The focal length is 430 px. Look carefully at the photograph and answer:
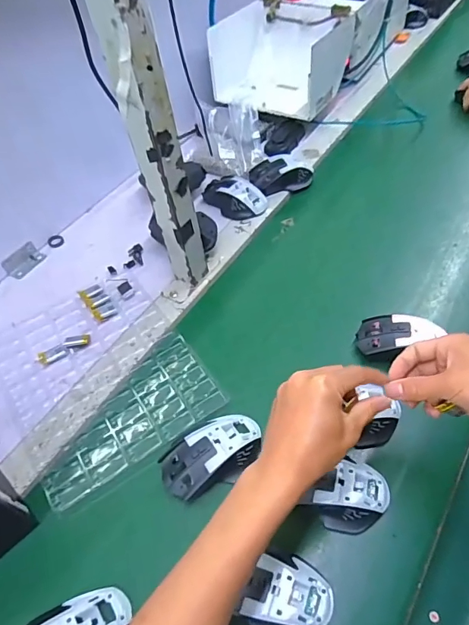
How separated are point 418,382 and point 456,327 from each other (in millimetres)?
258

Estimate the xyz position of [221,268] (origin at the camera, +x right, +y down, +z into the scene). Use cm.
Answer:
(-1.8, -6.6, 68.5)

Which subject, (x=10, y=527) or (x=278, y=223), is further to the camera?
(x=278, y=223)

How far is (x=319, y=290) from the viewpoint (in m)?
0.66

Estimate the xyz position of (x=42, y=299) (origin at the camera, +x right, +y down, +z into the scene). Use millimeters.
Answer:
(-285, -16, 684)

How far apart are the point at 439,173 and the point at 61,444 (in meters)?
0.77

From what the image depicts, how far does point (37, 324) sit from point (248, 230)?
1.137 feet

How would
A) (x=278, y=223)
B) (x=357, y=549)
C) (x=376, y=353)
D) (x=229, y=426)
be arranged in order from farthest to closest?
(x=278, y=223)
(x=376, y=353)
(x=229, y=426)
(x=357, y=549)

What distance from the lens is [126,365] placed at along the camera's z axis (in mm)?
579

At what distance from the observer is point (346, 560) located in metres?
0.40

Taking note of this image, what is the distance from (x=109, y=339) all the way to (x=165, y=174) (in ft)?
0.77

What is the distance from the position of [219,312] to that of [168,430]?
0.21 meters

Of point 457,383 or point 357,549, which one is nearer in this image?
point 457,383

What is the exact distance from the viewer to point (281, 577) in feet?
1.19

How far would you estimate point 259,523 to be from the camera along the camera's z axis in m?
0.29

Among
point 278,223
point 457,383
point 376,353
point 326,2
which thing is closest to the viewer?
point 457,383

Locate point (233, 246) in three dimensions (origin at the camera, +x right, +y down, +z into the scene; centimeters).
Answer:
(0.0, -10.2, 71.0)

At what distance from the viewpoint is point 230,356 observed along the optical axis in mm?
624

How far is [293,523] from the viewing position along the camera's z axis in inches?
16.10

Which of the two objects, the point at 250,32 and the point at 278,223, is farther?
the point at 250,32

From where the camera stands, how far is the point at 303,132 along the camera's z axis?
903mm

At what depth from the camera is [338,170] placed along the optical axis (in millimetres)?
826

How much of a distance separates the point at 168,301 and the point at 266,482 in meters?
0.38
